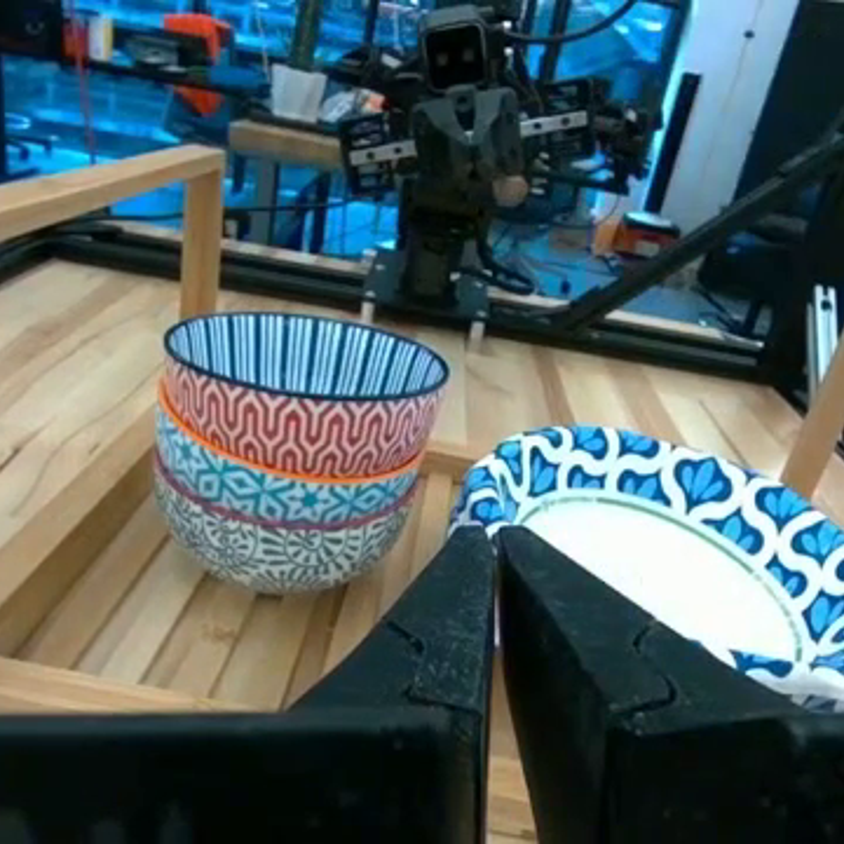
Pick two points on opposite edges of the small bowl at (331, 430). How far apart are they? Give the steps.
Real size ≈ 10.6 cm
Edge pixels: (166, 373), (435, 415)
Size in pixels = √((435 − 166)² + (415 − 373)²) = 272 px
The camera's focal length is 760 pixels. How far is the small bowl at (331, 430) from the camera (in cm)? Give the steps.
Depth = focal length × real size ÷ size in pixels = 760 × 10.6 ÷ 272 = 29.6 cm
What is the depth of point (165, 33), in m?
4.237
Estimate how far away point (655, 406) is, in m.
0.652
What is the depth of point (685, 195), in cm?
512.5
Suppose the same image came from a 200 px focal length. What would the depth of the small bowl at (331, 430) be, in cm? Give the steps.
Depth = focal length × real size ÷ size in pixels = 200 × 10.6 ÷ 272 = 7.8 cm
